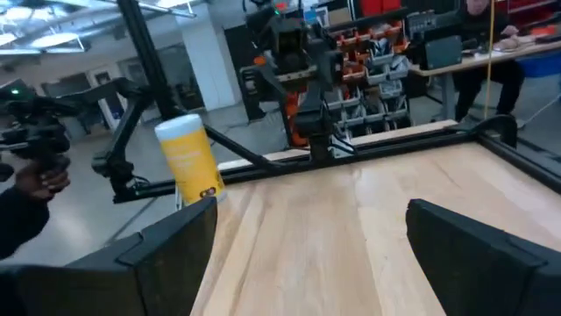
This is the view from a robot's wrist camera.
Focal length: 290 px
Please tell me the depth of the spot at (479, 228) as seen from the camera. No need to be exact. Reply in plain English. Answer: The spot at (479, 228) sits 8 cm from the camera.
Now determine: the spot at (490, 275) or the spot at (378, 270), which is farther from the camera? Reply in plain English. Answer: Of the spot at (490, 275) and the spot at (378, 270), the one sitting further away is the spot at (378, 270).
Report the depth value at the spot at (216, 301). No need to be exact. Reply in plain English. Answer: In this image, the depth of the spot at (216, 301) is roughly 40 cm.
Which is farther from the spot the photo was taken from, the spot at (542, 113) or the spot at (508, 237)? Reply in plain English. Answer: Of the spot at (542, 113) and the spot at (508, 237), the one sitting further away is the spot at (542, 113).
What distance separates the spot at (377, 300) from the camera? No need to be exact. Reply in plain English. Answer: The estimated depth of the spot at (377, 300) from the camera is 34 cm.
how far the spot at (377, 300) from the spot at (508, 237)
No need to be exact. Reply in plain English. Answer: Going straight from the spot at (377, 300) to the spot at (508, 237) covers 32 cm.
